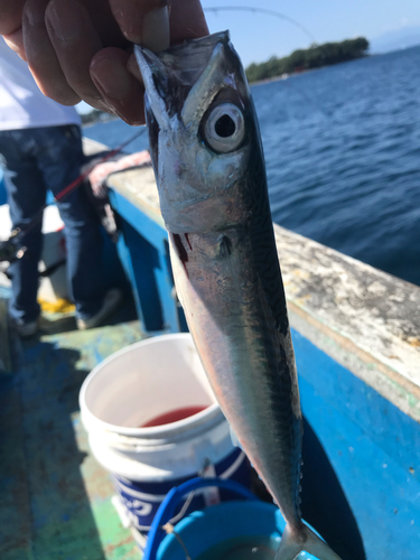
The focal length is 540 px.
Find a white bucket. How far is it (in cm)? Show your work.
Location: (156, 446)
Edges: (131, 345), (196, 506)
Apparent span = sqrt((196 - 131)^2 + (506 - 345)^2) = 174 px
True span ≈ 33.0 cm
Distance = focal length * true span / apparent span = 540 * 33.0 / 174 = 102.4 cm
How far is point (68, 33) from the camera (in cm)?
65.6
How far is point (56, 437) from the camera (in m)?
1.367
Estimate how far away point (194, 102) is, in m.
0.627
